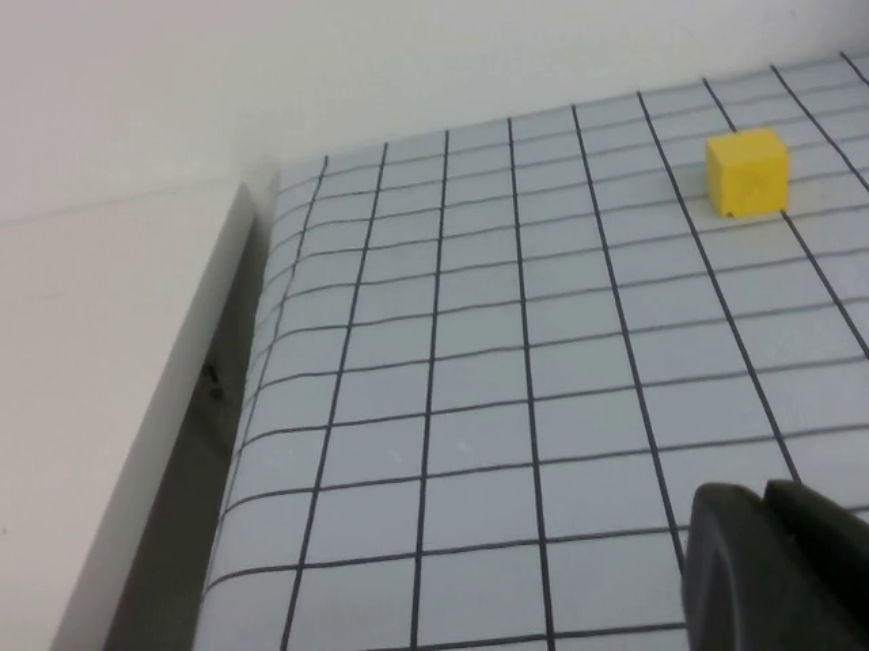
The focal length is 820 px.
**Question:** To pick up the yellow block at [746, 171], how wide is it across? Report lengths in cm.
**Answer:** Around 4.2 centimetres across.

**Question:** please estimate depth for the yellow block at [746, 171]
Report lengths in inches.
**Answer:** That's 17.3 inches.

